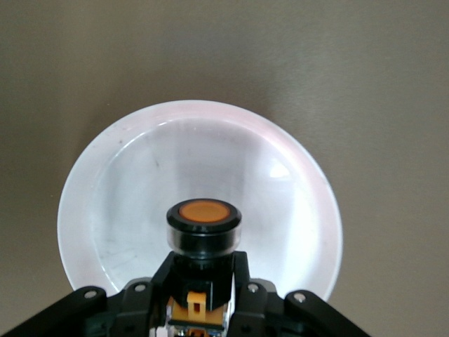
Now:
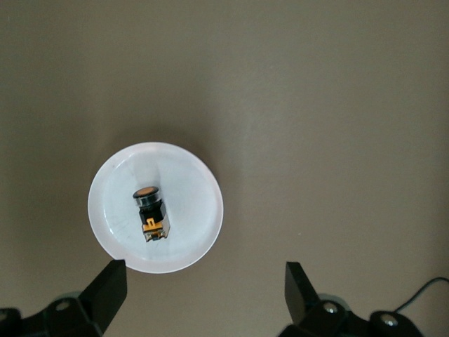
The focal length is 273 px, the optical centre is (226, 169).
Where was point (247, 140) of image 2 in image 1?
[410, 131]
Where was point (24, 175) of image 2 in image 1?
out of view
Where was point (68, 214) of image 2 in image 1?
[24, 219]
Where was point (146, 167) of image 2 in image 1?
[189, 154]
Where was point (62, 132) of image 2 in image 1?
[25, 53]
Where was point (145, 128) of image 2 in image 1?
[199, 71]
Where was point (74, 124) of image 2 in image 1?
[51, 40]
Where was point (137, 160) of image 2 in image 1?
[172, 136]
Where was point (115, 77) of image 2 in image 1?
out of view
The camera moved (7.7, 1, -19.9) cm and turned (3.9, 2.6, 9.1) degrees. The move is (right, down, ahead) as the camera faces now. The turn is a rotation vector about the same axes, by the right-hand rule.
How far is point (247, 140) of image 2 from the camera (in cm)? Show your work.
In image 1: (410, 131)
Lens distortion: small
With the camera's turn undone = (410, 131) rotated by (-3.9, -2.6, -9.1) degrees = (384, 124)
Shift in x = 384 - 247 = 137 px
Pixels from centre = 384 - 226 = 158 px
Depth = (focal length × move right - pixels from centre × move ahead) / shift = (273 × 7.7 - 158 × (-19.9)) / 137 = (2102.1 - (-3144.2)) / 137 = 5246.3 / 137 = 38.3 cm
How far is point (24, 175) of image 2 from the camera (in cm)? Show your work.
In image 1: out of view, so can't triangulate
Depth ≈ 37.8 cm
